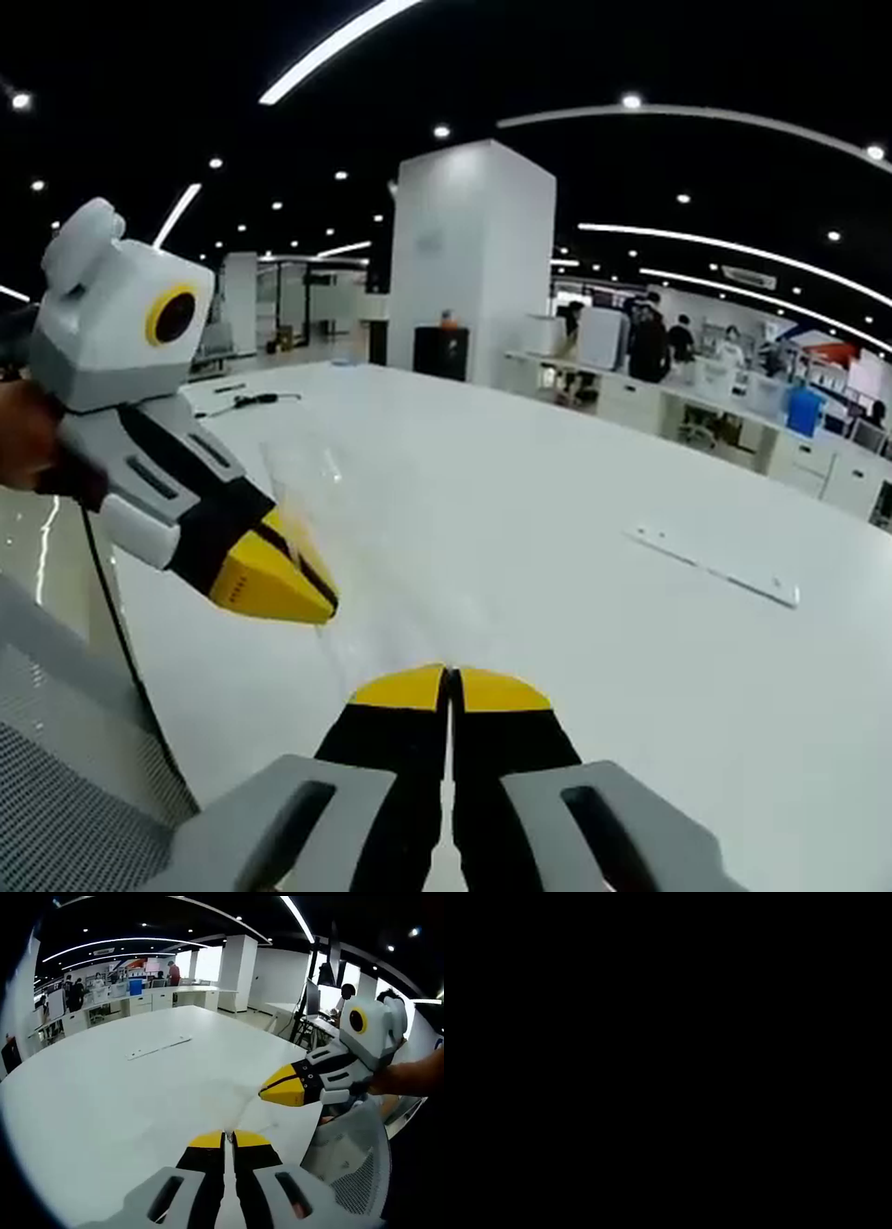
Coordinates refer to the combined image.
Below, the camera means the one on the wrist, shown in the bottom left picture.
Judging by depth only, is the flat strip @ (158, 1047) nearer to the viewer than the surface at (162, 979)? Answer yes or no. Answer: yes
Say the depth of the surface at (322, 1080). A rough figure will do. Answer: 128 millimetres
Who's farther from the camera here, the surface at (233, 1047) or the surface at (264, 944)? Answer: the surface at (264, 944)
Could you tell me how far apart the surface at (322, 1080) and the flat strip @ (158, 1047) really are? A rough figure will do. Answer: 556 millimetres
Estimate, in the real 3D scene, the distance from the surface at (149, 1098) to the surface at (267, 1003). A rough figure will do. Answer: 2372 millimetres
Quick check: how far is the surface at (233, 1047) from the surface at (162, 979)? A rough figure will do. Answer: 4011 millimetres
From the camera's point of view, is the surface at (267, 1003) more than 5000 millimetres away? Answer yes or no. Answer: no
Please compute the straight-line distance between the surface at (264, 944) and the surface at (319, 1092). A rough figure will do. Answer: 5575 millimetres
